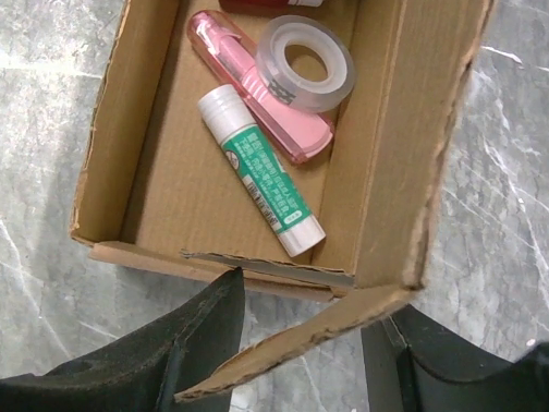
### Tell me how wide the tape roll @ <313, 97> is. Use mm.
Width-wise, the tape roll @ <313, 97> comes in at 48 mm.

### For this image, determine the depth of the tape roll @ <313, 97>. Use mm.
The range from the camera to the tape roll @ <313, 97> is 220 mm.

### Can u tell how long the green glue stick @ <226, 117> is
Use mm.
The object referred to as the green glue stick @ <226, 117> is roughly 81 mm long.

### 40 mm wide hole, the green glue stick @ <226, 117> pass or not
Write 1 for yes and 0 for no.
1

